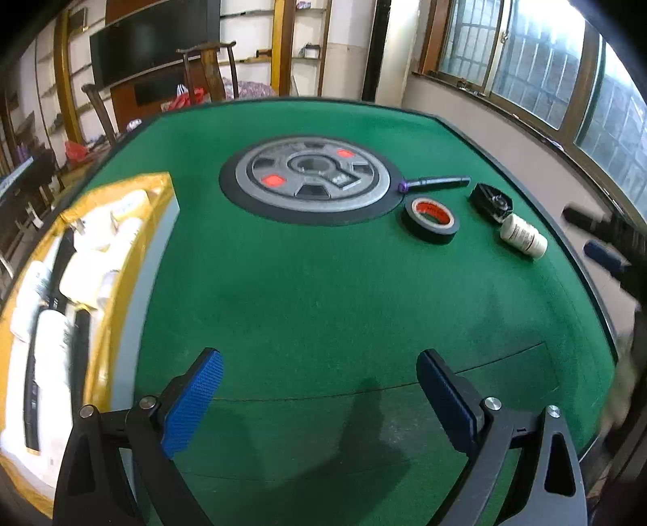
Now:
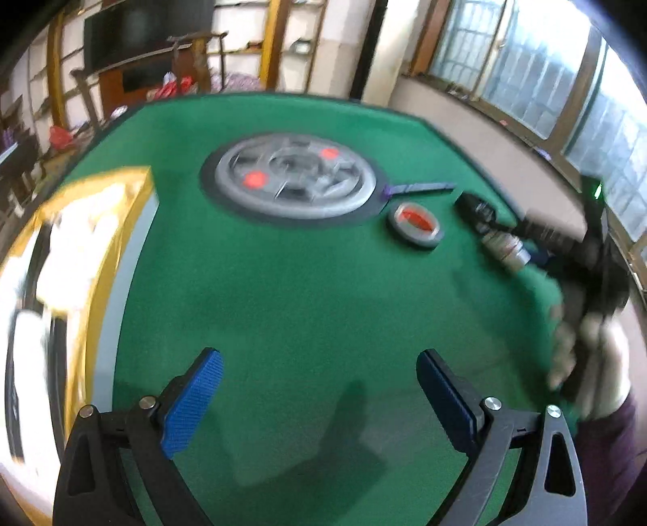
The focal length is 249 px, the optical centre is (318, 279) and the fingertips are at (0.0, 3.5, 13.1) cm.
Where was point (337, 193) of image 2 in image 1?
[354, 189]
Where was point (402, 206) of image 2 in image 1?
[417, 200]
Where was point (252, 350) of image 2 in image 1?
[271, 347]
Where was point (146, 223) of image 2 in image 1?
[168, 225]
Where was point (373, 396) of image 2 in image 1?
[392, 393]
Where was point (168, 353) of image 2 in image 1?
[190, 350]
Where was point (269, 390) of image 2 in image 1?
[287, 388]
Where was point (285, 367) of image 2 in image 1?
[303, 364]
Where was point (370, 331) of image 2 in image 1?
[388, 324]
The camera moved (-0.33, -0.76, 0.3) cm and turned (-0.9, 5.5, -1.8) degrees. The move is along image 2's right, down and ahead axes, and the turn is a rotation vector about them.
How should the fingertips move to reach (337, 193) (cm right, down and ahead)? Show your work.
Same point in image 1: (354, 189)
Lens distortion: small
Corrected for the turn = (354, 189) rotated by (0.9, -5.5, 1.8) degrees = (333, 186)
Disparity in y = 186 - 193 = -7 px, too small to triangulate
Depth by eye ≈ 26.0 cm
Right of the camera ≈ 2.0 cm
Down from the camera ≈ -9.3 cm
Offset = (right, down, depth) - fingertips = (2.0, -9.3, 26.0) - (0.0, 3.5, 13.1) = (2.0, -12.8, 12.9) cm
Between the fingers? no
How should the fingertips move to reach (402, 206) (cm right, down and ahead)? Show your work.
Same point in image 1: (417, 200)
Lens distortion: small
Corrected for the turn = (417, 200) rotated by (0.9, -5.5, 1.8) degrees = (393, 201)
Disparity in x = 393 - 402 = -9 px, too small to triangulate
Depth by eye ≈ 24.2 cm
Right of the camera ≈ 8.7 cm
Down from the camera ≈ -7.6 cm
Offset = (right, down, depth) - fingertips = (8.7, -7.6, 24.2) - (0.0, 3.5, 13.1) = (8.7, -11.1, 11.1) cm
Between the fingers? no
